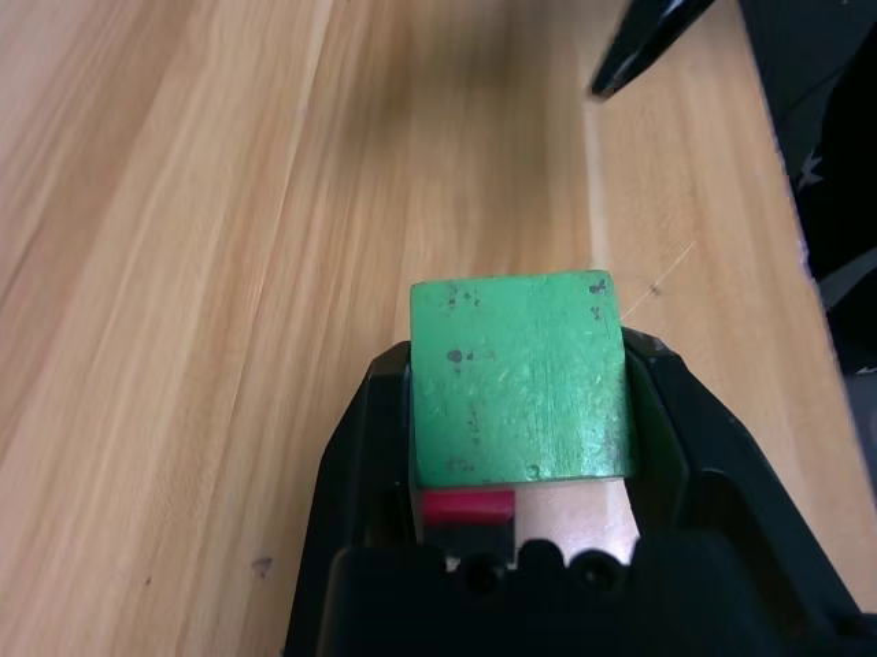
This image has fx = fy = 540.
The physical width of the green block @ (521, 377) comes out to 4.0 cm.
